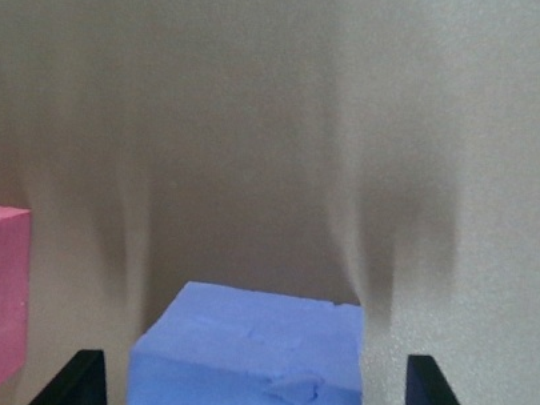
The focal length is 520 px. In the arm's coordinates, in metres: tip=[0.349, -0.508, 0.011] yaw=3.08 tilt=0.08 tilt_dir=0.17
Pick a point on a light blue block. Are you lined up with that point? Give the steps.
Light blue block: at (246, 391)
Where the gripper would land: (257, 382)
Offset right in the image ≈ 0.004 m
Offset up in the image ≈ 0.019 m
Image right, in the arm's axes = (cos(yaw), sin(yaw)) = (cos(3.08), sin(3.08)) = (-0.998, 0.062)
Image up, in the arm's axes = (-sin(yaw), cos(yaw)) = (-0.062, -0.998)
Move = offset right × image right + offset up × image up = 0.004 × (-0.998, 0.062) + 0.019 × (-0.062, -0.998) = (-0.005, -0.019) m
Target = tip + move = (0.349, -0.508) + (-0.005, -0.019) = (0.344, -0.527) m
Length of the move = √((-0.005)² + (-0.019)²) = 0.01965 m
Lined up (within 0.02 m)? 0.01965 < 0.02, so yes
